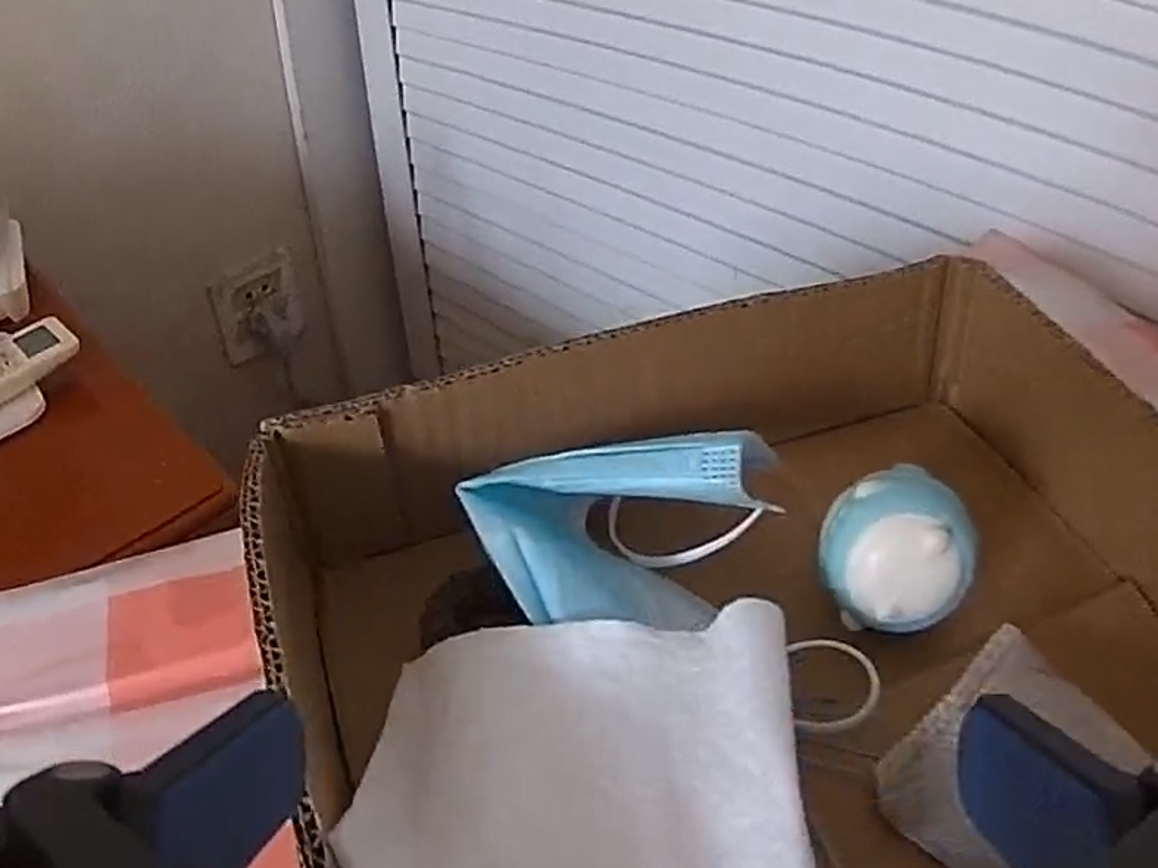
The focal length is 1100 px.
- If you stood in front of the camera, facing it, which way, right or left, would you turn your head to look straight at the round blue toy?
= left
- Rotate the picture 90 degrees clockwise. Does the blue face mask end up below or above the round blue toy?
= above
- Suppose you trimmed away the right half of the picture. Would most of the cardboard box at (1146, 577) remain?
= no
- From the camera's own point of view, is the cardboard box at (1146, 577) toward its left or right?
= right
